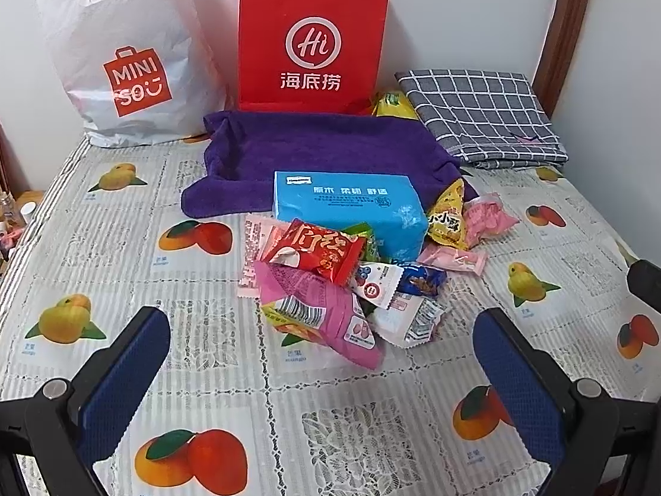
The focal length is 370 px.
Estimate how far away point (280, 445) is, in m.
0.221
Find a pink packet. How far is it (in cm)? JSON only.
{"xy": [303, 304], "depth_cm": 25.4}
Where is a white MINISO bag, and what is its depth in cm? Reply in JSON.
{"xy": [135, 66], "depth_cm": 44.5}
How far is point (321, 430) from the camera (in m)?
0.235
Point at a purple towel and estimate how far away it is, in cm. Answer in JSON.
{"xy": [250, 146], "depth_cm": 54.4}
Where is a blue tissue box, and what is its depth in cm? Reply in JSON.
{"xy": [333, 199], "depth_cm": 36.2}
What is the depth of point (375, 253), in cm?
32.5
